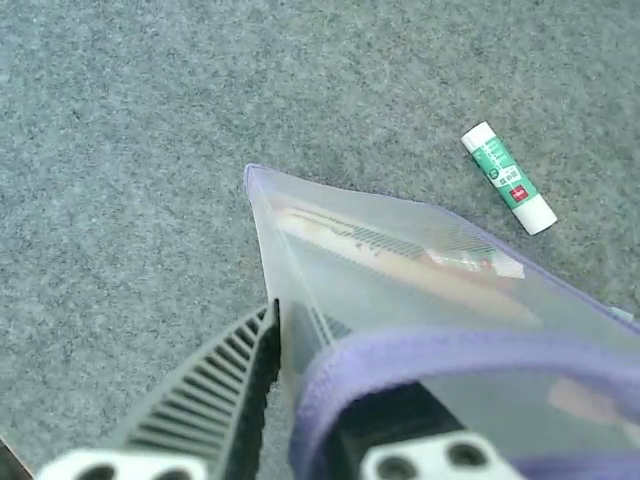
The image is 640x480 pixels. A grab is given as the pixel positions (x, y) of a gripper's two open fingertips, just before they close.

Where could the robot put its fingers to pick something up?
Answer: [[479, 196], [524, 167]]

